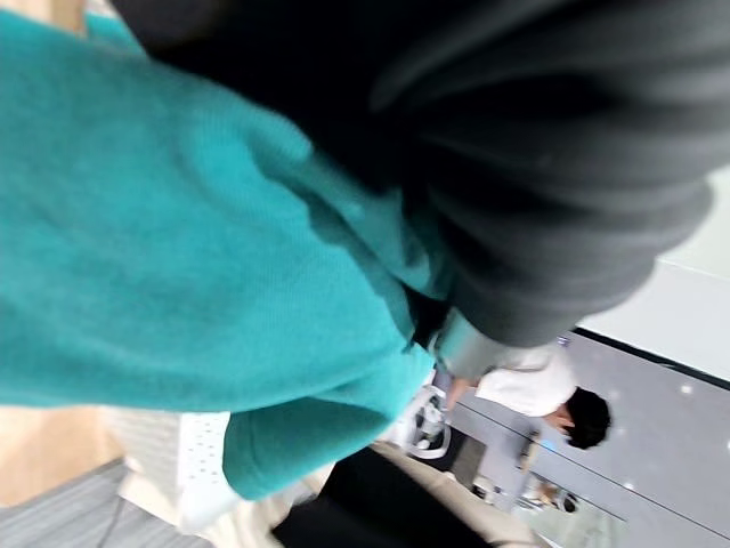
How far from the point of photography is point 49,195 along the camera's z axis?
0.317 ft

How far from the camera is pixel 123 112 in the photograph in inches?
3.50

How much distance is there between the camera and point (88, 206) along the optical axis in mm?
97

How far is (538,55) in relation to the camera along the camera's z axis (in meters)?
0.07

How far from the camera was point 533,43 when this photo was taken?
0.224ft

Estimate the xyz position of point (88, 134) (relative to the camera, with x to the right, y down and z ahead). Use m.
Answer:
(-0.076, -0.040, 0.091)

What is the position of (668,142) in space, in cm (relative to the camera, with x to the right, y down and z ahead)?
(7.7, -3.7, 9.0)

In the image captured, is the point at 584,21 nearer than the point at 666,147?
Yes

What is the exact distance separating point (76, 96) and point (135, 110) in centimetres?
1.7

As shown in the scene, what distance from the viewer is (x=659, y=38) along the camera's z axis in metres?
0.07

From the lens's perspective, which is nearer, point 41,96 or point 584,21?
point 584,21

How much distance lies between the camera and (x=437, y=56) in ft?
0.22

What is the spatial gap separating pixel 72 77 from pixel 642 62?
0.463 ft

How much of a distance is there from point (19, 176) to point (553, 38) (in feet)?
0.44

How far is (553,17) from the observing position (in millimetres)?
60

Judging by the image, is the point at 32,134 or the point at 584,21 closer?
the point at 584,21

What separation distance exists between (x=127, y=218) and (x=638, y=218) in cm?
15.3

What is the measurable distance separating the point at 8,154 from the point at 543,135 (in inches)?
5.68

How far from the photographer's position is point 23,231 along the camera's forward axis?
100 mm

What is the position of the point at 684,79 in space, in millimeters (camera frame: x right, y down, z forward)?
(73, -48, 80)

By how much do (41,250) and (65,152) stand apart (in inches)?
1.22
